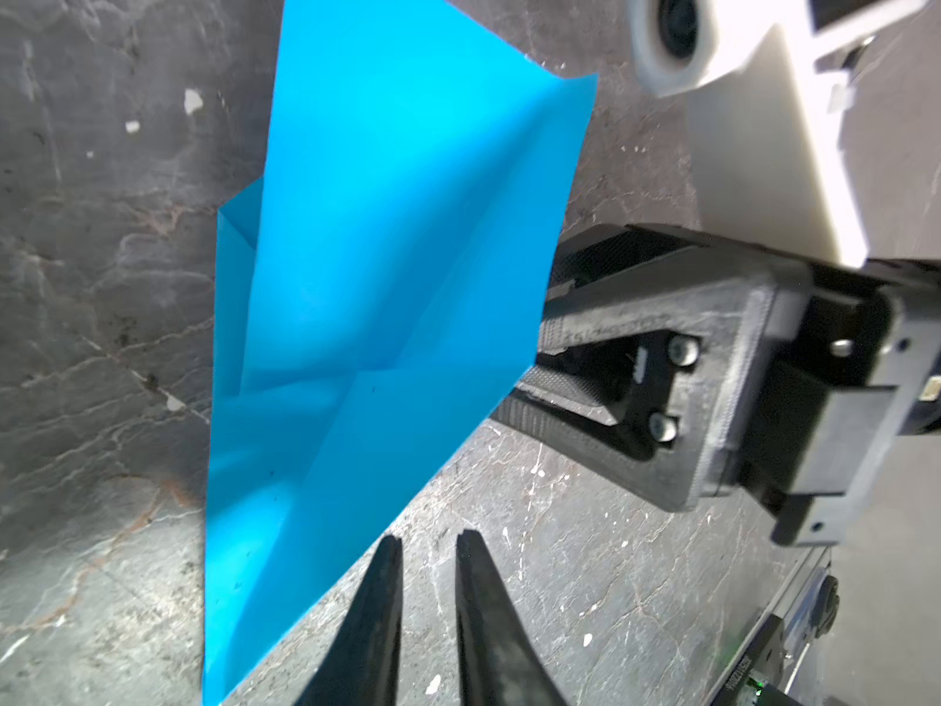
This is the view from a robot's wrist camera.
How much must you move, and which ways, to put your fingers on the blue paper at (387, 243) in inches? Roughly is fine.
left: 0 inches / up: 2 inches / forward: 2 inches

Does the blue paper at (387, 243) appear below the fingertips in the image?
no

